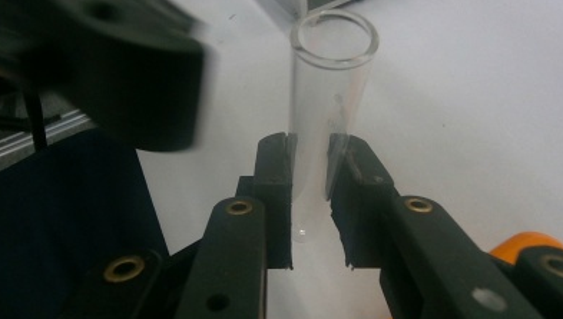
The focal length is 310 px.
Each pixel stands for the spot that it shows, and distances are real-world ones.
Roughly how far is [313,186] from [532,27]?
31.0 centimetres

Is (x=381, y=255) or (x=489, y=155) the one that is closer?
(x=381, y=255)

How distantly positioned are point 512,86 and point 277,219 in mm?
255

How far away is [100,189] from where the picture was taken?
0.917 ft

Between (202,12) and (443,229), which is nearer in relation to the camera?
(443,229)

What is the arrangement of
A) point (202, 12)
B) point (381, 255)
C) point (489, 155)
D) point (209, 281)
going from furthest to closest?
point (202, 12) → point (489, 155) → point (381, 255) → point (209, 281)

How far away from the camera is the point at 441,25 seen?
28.6 cm

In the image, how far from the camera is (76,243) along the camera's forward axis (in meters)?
0.254

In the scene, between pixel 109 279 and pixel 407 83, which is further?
pixel 407 83

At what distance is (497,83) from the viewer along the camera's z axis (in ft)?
0.798

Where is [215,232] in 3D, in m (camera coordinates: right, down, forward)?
(-0.014, 0.015, 0.065)

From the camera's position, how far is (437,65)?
260mm

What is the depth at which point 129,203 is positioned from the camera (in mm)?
273

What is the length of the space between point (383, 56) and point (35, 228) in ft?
1.080

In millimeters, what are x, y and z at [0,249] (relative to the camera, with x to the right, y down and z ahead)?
(-223, 72, 250)

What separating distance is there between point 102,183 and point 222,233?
26.5 centimetres

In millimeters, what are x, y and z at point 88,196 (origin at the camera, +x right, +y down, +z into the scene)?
(-170, 33, 276)

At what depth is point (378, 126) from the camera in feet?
0.762

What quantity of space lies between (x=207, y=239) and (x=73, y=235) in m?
0.254

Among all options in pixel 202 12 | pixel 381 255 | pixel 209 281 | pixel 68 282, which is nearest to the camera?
pixel 209 281

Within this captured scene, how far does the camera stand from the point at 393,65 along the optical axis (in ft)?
0.870

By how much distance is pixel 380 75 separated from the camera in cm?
26.0

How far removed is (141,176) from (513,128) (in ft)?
1.005
